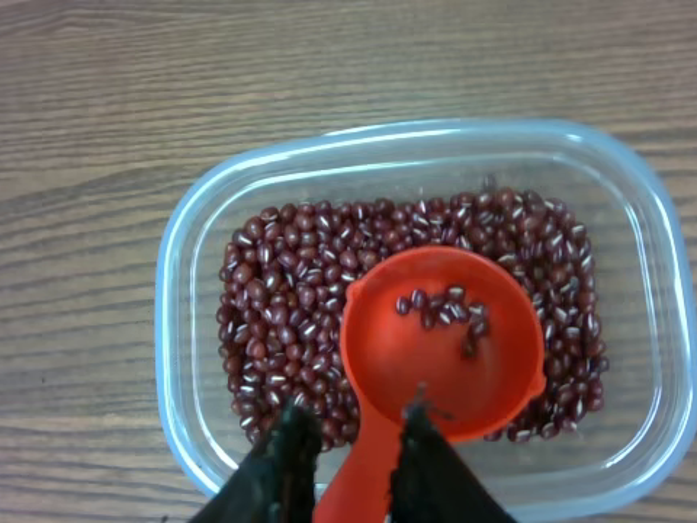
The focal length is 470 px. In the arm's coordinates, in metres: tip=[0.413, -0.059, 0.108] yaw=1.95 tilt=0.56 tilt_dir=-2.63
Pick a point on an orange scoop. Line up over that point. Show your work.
Orange scoop: at (401, 356)
Going straight down, the gripper lands at: (377, 390)
Gap right in the picture ~ 0.008 m
Gap up in the picture ~ 0.011 m
Picture right, in the arm's axes = (cos(yaw), sin(yaw)) = (cos(1.95), sin(1.95)) = (-0.370, 0.929)
Picture up, in the arm's axes = (-sin(yaw), cos(yaw)) = (-0.929, -0.370)
Move = gap right * picture right + gap up * picture up = 0.008 * (-0.370, 0.929) + 0.011 * (-0.929, -0.370) = (-0.013, 0.003) m
Goal = tip + move = (0.413, -0.059) + (-0.013, 0.003) = (0.400, -0.056) m
Length of the move = sqrt((-0.013)**2 + 0.003**2) = 0.013 m
Already lined up (within 0.02 m)? 0.013 < 0.02, so yes
